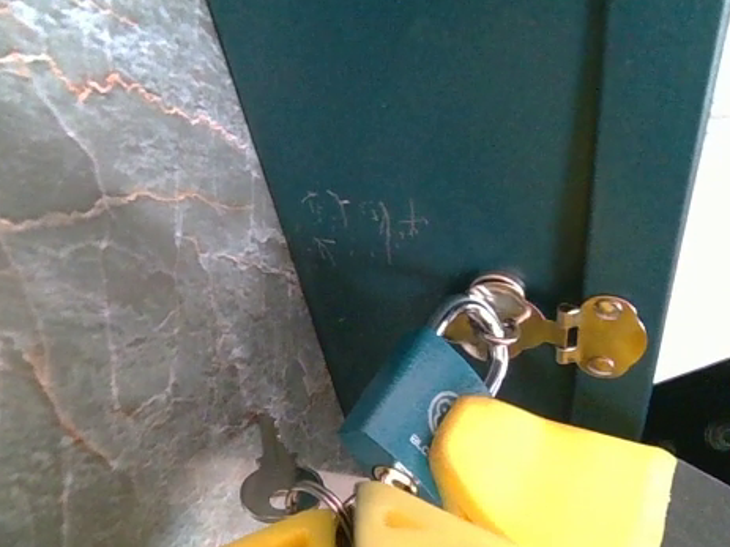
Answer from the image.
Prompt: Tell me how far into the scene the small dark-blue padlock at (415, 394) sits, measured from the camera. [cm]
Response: 10.6 centimeters

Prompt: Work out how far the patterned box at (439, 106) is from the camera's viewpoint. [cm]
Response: 9.4 centimeters

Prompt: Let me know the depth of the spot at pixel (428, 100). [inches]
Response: 3.7 inches

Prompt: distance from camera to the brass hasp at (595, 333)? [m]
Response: 0.113 meters

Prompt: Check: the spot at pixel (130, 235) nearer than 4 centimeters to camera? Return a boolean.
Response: false

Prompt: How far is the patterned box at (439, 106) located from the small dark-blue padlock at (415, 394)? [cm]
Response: 4.7 centimeters

